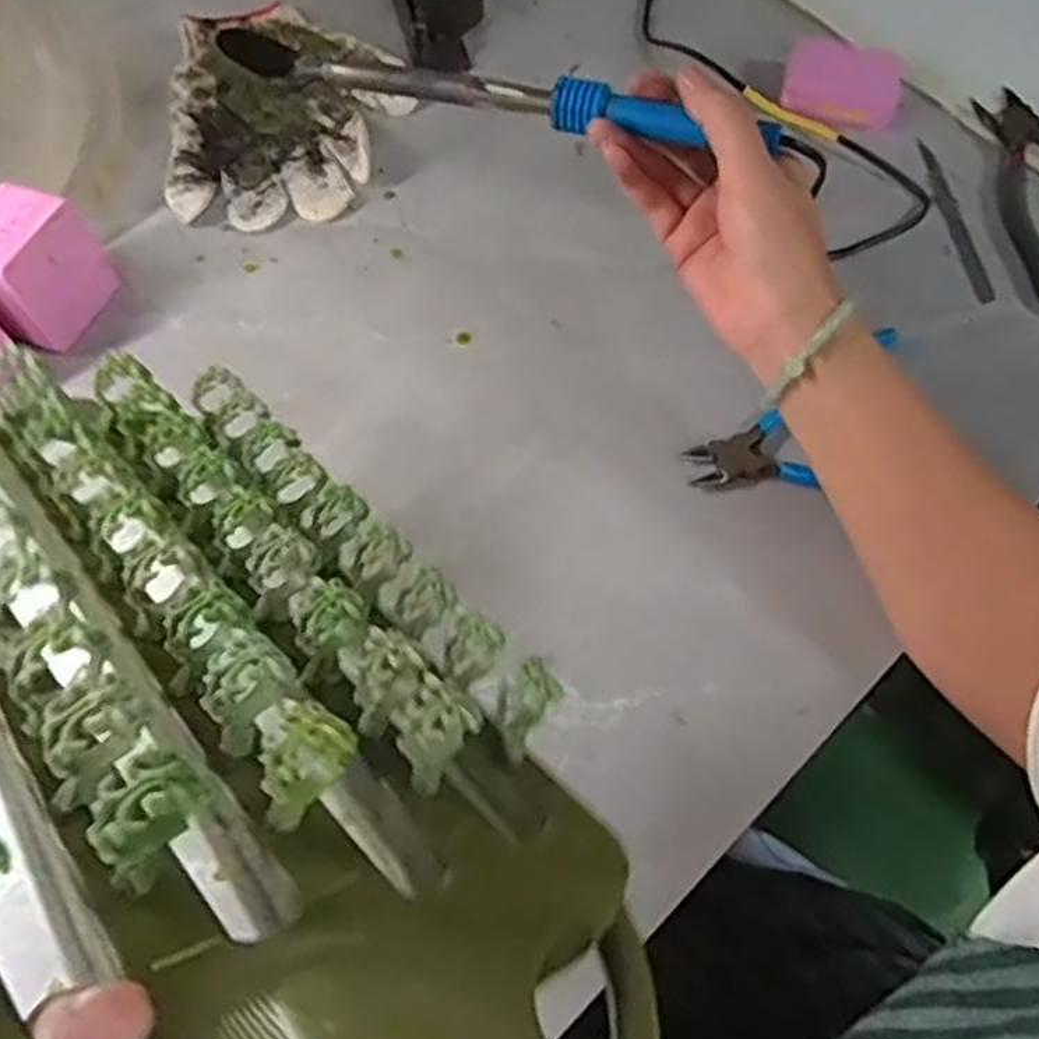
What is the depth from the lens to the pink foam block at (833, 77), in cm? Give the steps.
Edges: (781, 85), (903, 85)
True size across the line of sight ≈ 8.3 cm
Size in pixels = 903 − 781 = 122 px
Focal length ≈ 930 px
Distance = focal length × true size ÷ size in pixels = 930 × 8.3 ÷ 122 = 63.3 cm
